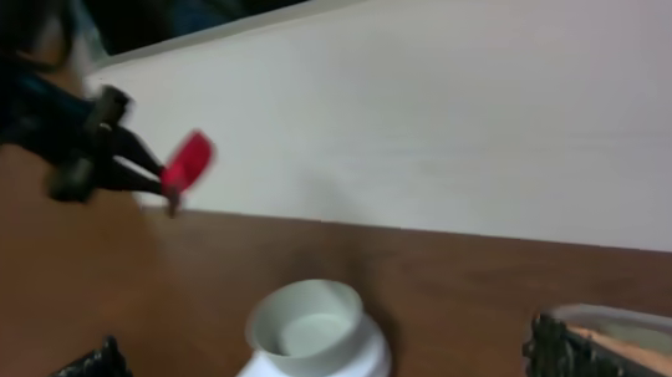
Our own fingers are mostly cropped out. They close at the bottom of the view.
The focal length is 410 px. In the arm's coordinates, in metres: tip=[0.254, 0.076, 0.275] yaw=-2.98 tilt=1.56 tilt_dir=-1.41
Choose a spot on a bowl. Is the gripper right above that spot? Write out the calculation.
Bowl: at (306, 326)
Going straight down, the gripper lands: below the picture
Gap right in the picture ≈ -0.062 m
Gap up in the picture ≈ 0.303 m
Picture right, in the arm's axes = (cos(yaw), sin(yaw)) = (cos(-2.98), sin(-2.98)) = (-0.987, -0.161)
Picture up, in the arm's axes = (-sin(yaw), cos(yaw)) = (0.161, -0.987)
Move = gap right * picture right + gap up * picture up = -0.062 * (-0.987, -0.161) + 0.303 * (0.161, -0.987) = (0.110, -0.289) m
Goal = tip + move = (0.254, 0.076) + (0.110, -0.289) = (0.364, -0.213) m
Distance to move = sqrt(0.110^2 + (-0.289)^2) = 0.309 m
Lined up (within 0.02 m)? 0.309 >= 0.02, so no
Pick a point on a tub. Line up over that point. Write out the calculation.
Tub: at (651, 326)
Going straight down, the gripper lands: below the picture
Gap right in the picture ≈ 0.245 m
Gap up in the picture ≈ 0.199 m
Picture right, in the arm's axes = (cos(yaw), sin(yaw)) = (cos(-2.98), sin(-2.98)) = (-0.987, -0.161)
Picture up, in the arm's axes = (-sin(yaw), cos(yaw)) = (0.161, -0.987)
Move = gap right * picture right + gap up * picture up = 0.245 * (-0.987, -0.161) + 0.199 * (0.161, -0.987) = (-0.210, -0.236) m
Goal = tip + move = (0.254, 0.076) + (-0.210, -0.236) = (0.044, -0.160) m
Distance to move = sqrt((-0.210)^2 + (-0.236)^2) = 0.316 m
Lined up to begin with (within 0.02 m)? 0.316 >= 0.02, so no
